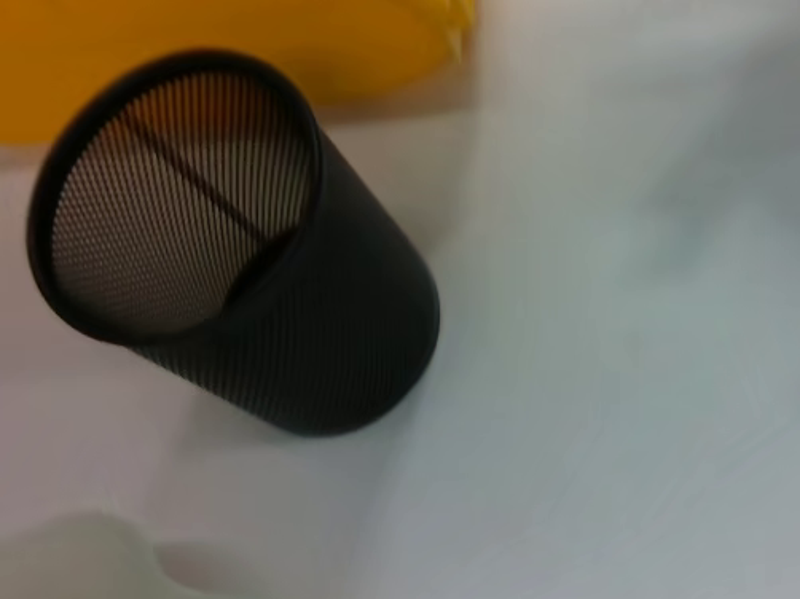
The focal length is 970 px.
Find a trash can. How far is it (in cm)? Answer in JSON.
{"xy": [207, 238], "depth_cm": 32.2}
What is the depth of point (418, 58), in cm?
33.9
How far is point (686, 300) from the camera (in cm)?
31.3
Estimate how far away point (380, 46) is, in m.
0.33
